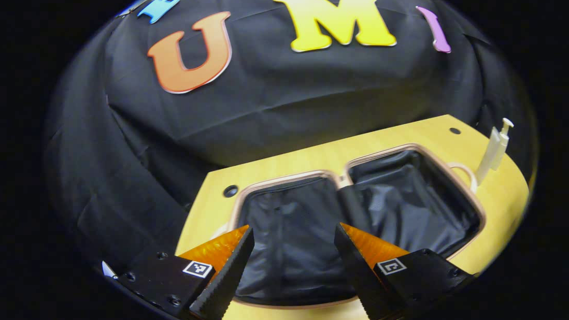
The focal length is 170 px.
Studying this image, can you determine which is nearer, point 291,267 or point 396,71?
point 291,267

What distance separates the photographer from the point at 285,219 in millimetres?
276

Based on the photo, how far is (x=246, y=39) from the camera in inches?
12.29

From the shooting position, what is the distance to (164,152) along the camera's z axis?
0.49 m

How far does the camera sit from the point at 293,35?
1.011 feet

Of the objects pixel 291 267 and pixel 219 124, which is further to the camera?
pixel 219 124

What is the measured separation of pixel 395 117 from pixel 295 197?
18.53 inches

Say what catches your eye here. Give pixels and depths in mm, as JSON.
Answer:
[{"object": "pink suitcase", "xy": [359, 219], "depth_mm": 216}]

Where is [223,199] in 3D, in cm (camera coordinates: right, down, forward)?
(-16.8, 12.2, 41.3)

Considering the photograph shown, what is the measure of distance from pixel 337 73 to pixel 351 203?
36.9 cm

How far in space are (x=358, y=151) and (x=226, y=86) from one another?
1.423ft

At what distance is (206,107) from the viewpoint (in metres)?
0.42

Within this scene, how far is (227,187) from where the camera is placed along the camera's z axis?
0.46m

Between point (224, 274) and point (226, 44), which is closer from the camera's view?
point (224, 274)

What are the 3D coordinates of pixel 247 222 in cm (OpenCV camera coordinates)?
(-7.1, 13.2, 28.2)

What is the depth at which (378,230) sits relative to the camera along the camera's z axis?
0.22 meters

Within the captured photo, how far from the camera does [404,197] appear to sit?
257 mm

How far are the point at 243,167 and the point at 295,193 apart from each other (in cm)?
26.7
